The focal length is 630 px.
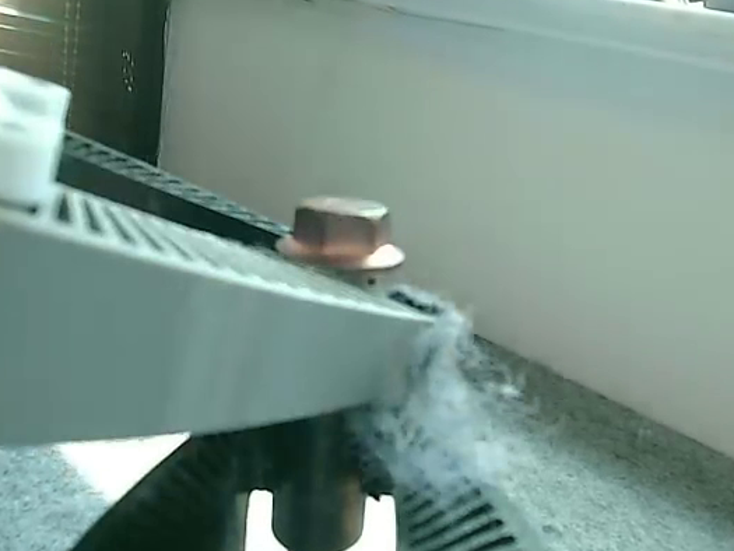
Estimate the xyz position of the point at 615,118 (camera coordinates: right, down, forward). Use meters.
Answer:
(0.171, -0.108, 0.440)

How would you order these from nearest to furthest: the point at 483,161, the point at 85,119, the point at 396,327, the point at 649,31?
the point at 396,327
the point at 649,31
the point at 483,161
the point at 85,119

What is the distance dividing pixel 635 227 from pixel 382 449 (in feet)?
1.29

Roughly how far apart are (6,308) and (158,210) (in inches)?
2.39

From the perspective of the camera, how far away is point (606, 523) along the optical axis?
0.35 meters

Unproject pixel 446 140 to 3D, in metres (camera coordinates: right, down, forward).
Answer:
(0.066, -0.111, 0.525)

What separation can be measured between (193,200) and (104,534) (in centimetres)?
6.1

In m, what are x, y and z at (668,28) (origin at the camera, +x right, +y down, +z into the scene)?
(0.180, -0.147, 0.384)

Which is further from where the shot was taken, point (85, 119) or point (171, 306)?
point (85, 119)

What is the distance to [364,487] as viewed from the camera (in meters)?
0.12

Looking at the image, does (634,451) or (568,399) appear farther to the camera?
(568,399)

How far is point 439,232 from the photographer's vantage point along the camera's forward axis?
546 mm

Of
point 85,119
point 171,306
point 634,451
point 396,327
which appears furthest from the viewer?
point 85,119

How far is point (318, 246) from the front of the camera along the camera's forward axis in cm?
11.3

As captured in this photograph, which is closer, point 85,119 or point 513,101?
point 513,101

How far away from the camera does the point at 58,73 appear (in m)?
0.66

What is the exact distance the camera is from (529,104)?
475mm

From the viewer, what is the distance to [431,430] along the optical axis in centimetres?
10.5

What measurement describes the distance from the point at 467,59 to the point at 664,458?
321 millimetres

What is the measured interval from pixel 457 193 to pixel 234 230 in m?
0.42

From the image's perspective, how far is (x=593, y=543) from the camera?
330mm

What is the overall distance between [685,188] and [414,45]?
0.24m

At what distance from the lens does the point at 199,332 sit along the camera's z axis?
0.224 ft
